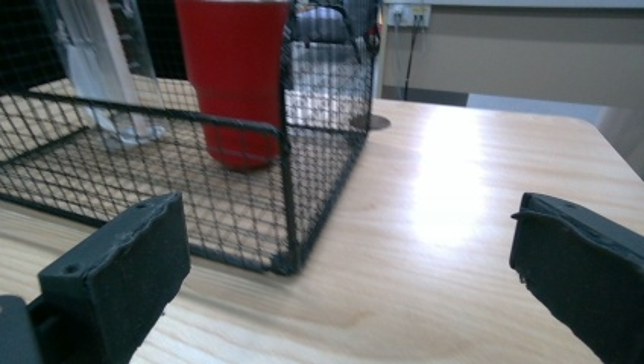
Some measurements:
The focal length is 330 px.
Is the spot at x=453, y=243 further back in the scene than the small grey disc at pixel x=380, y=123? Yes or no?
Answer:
no
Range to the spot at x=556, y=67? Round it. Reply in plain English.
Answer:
Approximately 53 inches.
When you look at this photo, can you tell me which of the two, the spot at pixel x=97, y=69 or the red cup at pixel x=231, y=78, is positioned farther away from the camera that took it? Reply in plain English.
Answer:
It's the spot at pixel x=97, y=69.
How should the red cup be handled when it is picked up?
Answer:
Grip it gently around its sides and keep it upright in case it holds liquid.
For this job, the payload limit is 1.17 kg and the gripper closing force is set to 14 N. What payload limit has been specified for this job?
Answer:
1.17 kg
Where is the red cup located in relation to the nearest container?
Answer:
Inside the black mesh basket
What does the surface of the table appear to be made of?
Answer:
Light-coloured wood or wood laminate
